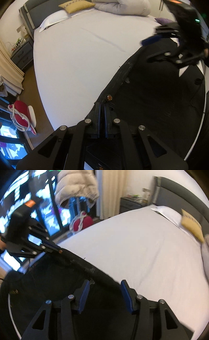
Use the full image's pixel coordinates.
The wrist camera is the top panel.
Depth reading at the spot at pixel [72, 66]? In metres, please. A rough figure will do.
Answer: It's roughly 0.31 m from the lens.
Report the depth difference of the spot at pixel [88, 31] with respect to the white bed at pixel [81, 54]. In metres, please. A rough figure will do.
Answer: The spot at pixel [88, 31] is farther by 0.12 m.
From the camera, how far is the spot at pixel [138, 22]? In metres, please. A rough figure will do.
Answer: I'd say 0.58 m.
Please tell me the depth of the spot at pixel [67, 38] as seen from the camera. In metres, please. A rough figure will do.
Answer: The spot at pixel [67, 38] sits about 0.44 m away.
Checking: how far is the white bed at pixel [81, 54] from the spot at pixel [138, 22]? In metres, please. A rough figure will do.
Answer: 0.73 m or so.
So how far away from us is the spot at pixel [108, 77] in this picture? In metres, please. A rough figure will do.
Answer: It's 0.28 m away.
